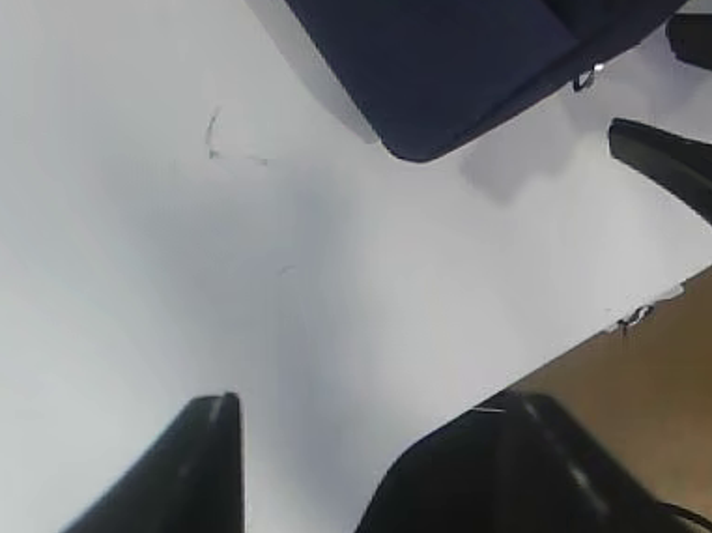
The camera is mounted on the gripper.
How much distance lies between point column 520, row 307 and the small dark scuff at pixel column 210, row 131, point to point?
Roughly 16.4 cm
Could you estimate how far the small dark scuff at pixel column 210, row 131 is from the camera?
Roughly 38.7 cm
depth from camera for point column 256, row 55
Roughly 39.4 cm
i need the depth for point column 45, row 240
Roughly 36.6 cm
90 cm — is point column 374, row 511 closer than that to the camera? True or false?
True
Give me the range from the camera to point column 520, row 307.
Roughly 43.1 cm
